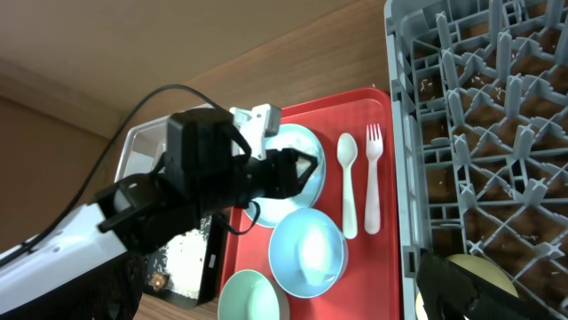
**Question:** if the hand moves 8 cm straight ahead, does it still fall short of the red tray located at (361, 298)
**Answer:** yes

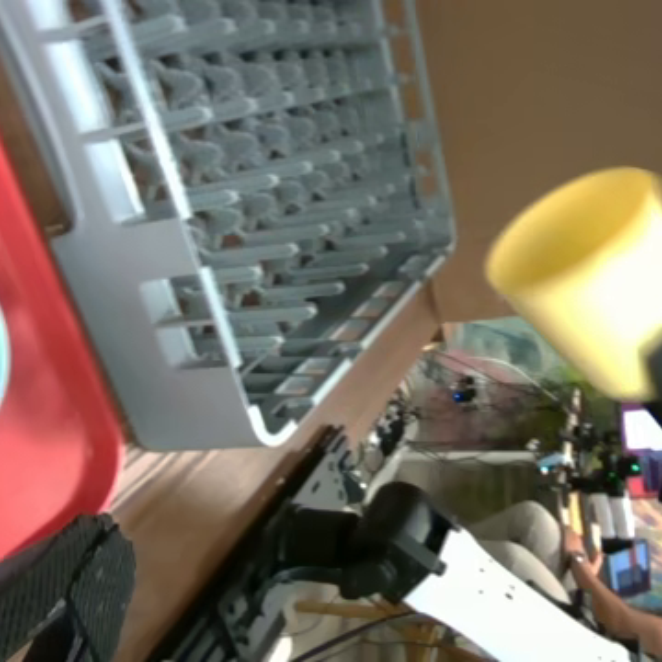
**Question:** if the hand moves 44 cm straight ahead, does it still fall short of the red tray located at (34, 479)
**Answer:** no

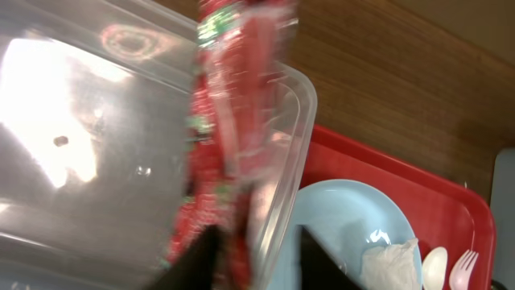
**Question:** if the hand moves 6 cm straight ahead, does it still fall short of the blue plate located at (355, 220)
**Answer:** yes

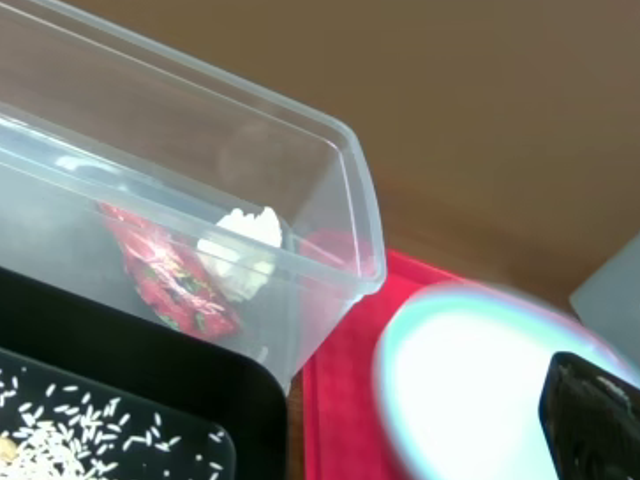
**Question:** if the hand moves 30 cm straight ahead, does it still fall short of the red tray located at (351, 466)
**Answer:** no

